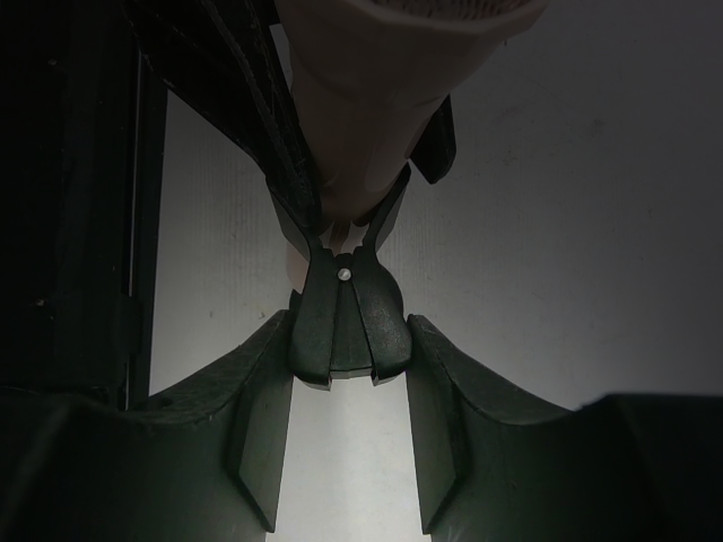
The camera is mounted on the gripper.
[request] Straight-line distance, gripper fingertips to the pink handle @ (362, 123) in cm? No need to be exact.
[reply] 8 cm
